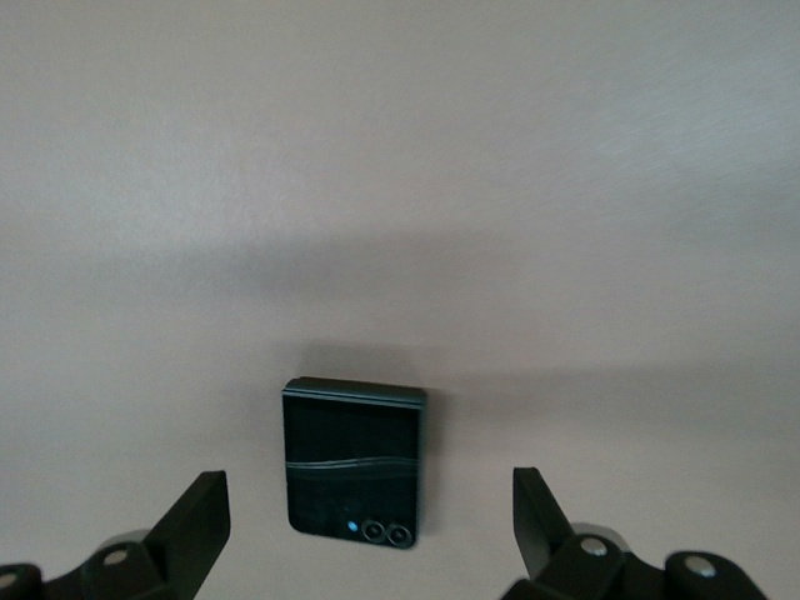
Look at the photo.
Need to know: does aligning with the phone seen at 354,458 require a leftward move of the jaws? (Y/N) Y
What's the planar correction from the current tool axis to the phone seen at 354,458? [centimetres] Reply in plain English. The in-plane displacement from the gripper axis to the phone seen at 354,458 amounts to 1.3 cm left and 2.6 cm down.
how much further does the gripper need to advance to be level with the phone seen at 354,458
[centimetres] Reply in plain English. Along the tool axis, the phone seen at 354,458 sits beyond the tool tip by 7.2 cm.
